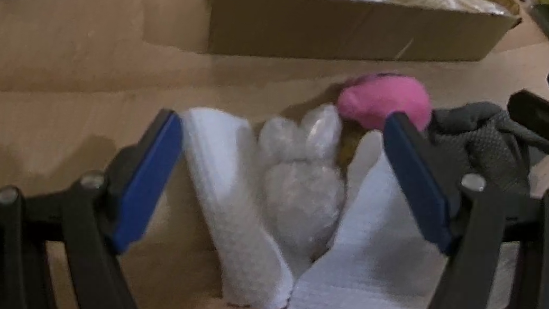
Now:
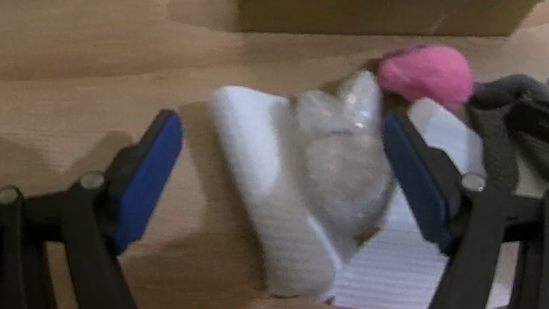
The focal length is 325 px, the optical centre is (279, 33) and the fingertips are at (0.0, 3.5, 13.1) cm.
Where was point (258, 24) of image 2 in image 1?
[227, 47]
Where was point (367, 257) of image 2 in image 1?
[320, 274]
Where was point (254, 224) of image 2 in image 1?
[213, 238]
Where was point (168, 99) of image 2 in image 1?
[138, 117]
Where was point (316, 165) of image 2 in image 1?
[275, 189]
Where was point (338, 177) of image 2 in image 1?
[294, 201]
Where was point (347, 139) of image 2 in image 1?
[306, 166]
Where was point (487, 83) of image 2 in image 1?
[452, 109]
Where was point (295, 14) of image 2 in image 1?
[261, 40]
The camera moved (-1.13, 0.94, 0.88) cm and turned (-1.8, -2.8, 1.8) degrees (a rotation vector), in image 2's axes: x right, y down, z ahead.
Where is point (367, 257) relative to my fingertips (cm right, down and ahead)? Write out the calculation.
In image 1: (320, 274)
Lens distortion: too large to triangulate
Depth ≈ 11.5 cm
Right of the camera ≈ 3.9 cm
Down from the camera ≈ 10.0 cm
From the fingertips = (right, down, depth) - fingertips = (3.9, 10.0, 11.5) - (0.0, 3.5, 13.1) = (3.9, 6.5, -1.6) cm
Between the fingers? no
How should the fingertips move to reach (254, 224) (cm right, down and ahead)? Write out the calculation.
In image 1: (213, 238)
Lens distortion: too large to triangulate
Depth ≈ 11.5 cm
Right of the camera ≈ -1.0 cm
Down from the camera ≈ 7.7 cm
From the fingertips = (right, down, depth) - fingertips = (-1.0, 7.7, 11.5) - (0.0, 3.5, 13.1) = (-1.0, 4.2, -1.6) cm
Between the fingers? no
